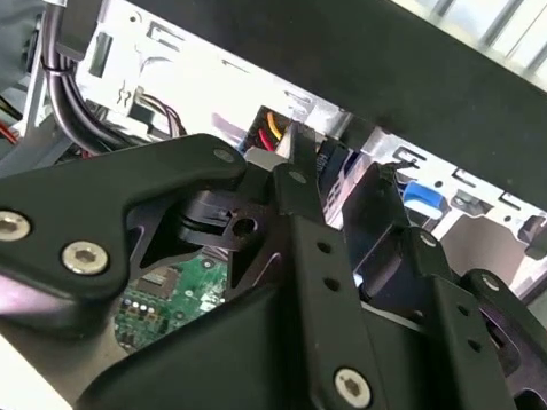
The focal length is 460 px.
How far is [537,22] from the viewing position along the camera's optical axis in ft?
0.94

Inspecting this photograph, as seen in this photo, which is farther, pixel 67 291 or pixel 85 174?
pixel 85 174

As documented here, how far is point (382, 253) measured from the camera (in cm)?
13.2

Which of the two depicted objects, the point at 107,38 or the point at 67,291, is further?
the point at 107,38

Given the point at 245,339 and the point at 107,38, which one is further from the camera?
the point at 107,38

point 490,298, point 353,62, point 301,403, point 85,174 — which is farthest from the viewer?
point 353,62

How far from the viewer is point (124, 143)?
24.9cm

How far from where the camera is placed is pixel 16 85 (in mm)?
315

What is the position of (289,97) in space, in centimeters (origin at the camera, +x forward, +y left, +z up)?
(14.9, -0.5, 3.5)

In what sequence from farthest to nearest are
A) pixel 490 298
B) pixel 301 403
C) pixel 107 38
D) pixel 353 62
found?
1. pixel 107 38
2. pixel 353 62
3. pixel 490 298
4. pixel 301 403

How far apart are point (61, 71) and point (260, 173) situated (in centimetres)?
10.9

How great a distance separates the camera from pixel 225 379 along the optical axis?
6.5 centimetres

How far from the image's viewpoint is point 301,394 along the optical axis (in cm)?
6.3

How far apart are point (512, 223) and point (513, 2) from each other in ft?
0.58

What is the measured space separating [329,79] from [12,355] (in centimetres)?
11.1

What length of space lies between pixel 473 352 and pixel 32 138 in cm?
23.5

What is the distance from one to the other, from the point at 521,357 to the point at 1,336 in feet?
0.34

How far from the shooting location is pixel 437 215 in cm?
18.0

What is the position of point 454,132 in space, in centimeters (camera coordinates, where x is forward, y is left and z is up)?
(14.8, -6.1, 2.4)

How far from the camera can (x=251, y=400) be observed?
64 millimetres

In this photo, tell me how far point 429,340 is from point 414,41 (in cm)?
8.8

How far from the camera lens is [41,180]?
0.08 meters

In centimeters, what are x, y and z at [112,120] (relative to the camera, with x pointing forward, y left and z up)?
(33.2, 11.5, 6.1)
